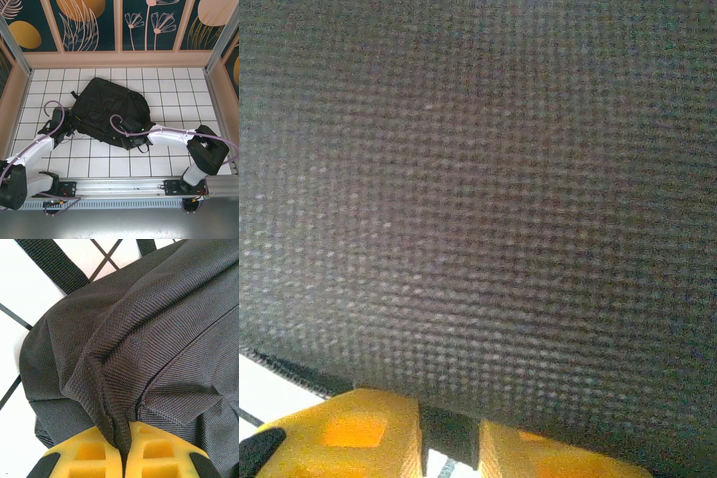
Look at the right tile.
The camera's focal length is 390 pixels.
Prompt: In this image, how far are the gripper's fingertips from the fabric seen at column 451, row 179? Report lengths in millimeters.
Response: 57

